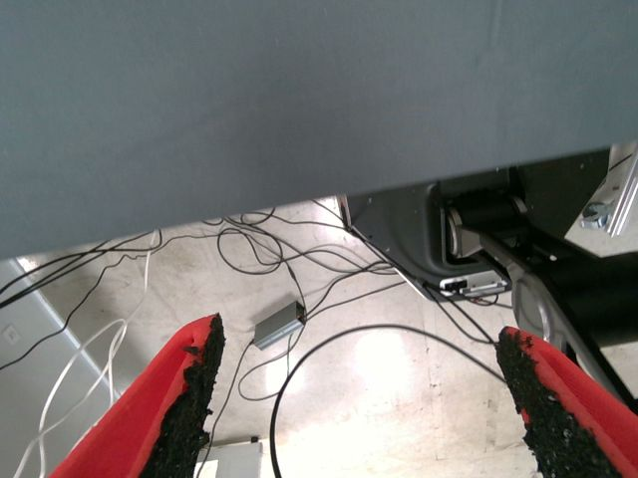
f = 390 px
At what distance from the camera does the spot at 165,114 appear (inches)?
approx. 9 inches

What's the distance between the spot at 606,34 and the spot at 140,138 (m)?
approx. 0.27 meters

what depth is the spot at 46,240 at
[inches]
approx. 10 inches

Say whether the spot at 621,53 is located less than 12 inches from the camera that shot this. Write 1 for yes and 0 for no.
1

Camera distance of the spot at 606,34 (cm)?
approx. 21 centimeters

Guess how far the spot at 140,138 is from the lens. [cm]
approx. 23 centimeters

